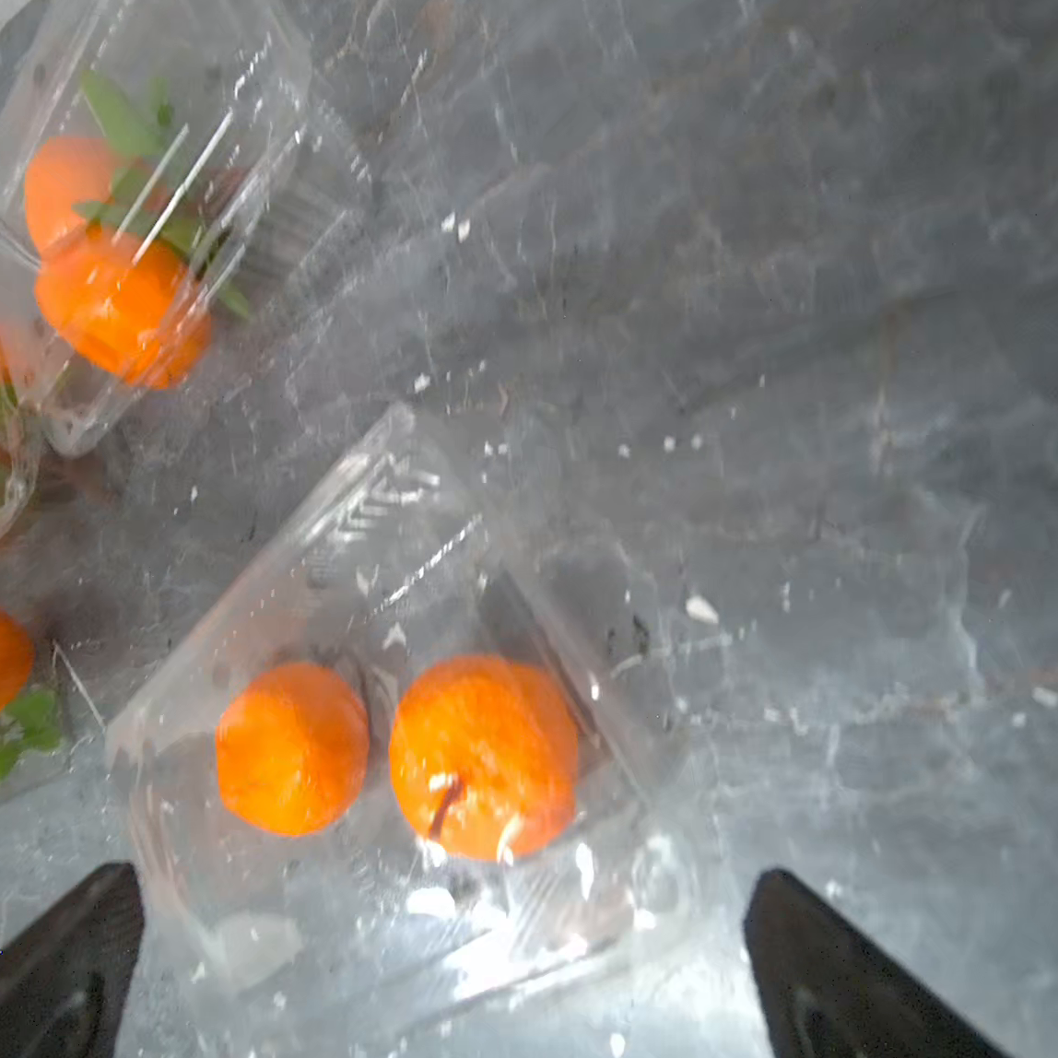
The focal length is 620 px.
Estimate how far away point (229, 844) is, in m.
0.285
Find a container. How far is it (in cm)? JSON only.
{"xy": [346, 931], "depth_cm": 25.0}
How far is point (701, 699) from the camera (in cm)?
18.0
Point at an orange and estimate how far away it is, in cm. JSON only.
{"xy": [290, 751], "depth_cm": 21.2}
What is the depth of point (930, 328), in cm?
15.2
